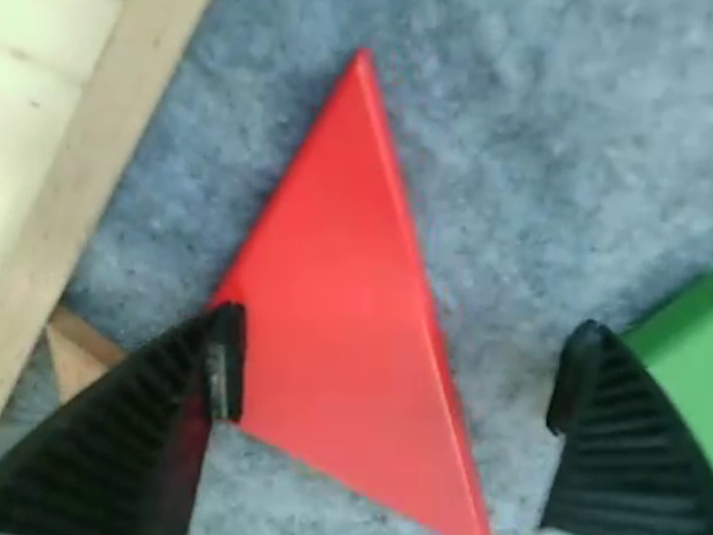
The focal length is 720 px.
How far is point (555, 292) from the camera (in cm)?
11.1
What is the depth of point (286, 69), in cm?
9.7
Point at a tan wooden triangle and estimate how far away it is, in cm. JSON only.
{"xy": [84, 356], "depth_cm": 11.5}
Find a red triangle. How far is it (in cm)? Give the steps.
Location: (348, 382)
Opposite edges: (248, 349), (433, 302)
Size in pixels = sqrt((433 - 248)^2 + (349 - 302)^2) = 191 px
Real size ≈ 3.0 cm
Depth = focal length * real size / size in pixels = 720 * 3.0 / 191 = 11.3 cm
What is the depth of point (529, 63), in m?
0.095
